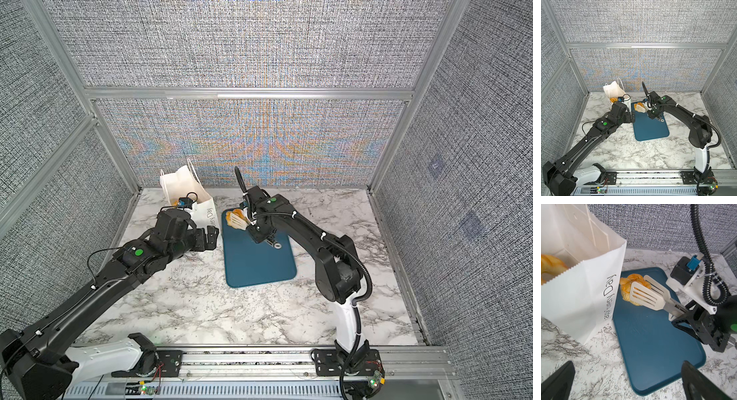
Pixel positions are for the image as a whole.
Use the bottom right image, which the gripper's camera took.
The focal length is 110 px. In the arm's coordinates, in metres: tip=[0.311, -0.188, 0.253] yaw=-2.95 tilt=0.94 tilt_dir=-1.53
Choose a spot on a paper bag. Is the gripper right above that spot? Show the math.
Paper bag: pixel (570, 298)
Spot straight below the gripper: (608, 363)
Error right in the image ≈ -0.059 m
Error up in the image ≈ 0.062 m
Image right, in the arm's axes = (cos(yaw), sin(yaw)) = (cos(-2.95), sin(-2.95)) = (-0.982, -0.190)
Image up, in the arm's axes = (-sin(yaw), cos(yaw)) = (0.190, -0.982)
Move = error right · image right + error up · image up = -0.059 · (-0.982, -0.190) + 0.062 · (0.190, -0.982) = (0.070, -0.050) m
Goal = tip + move = (0.311, -0.188) + (0.070, -0.050) = (0.381, -0.238) m
Distance to move = √(0.070² + (-0.050)²) = 0.086 m
Lined up (within 0.02 m)? 0.086 ≥ 0.02, so no
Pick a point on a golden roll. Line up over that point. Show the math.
Golden roll: pixel (628, 287)
Spot straight below the gripper: (608, 363)
Error right in the image ≈ 0.031 m
Error up in the image ≈ 0.161 m
Image right, in the arm's axes = (cos(yaw), sin(yaw)) = (cos(-2.95), sin(-2.95)) = (-0.982, -0.190)
Image up, in the arm's axes = (-sin(yaw), cos(yaw)) = (0.190, -0.982)
Move = error right · image right + error up · image up = 0.031 · (-0.982, -0.190) + 0.161 · (0.190, -0.982) = (0.000, -0.164) m
Goal = tip + move = (0.311, -0.188) + (0.000, -0.164) = (0.311, -0.352) m
Distance to move = √(0.000² + (-0.164)²) = 0.164 m
Lined up before moving (within 0.02 m)? 0.164 ≥ 0.02, so no
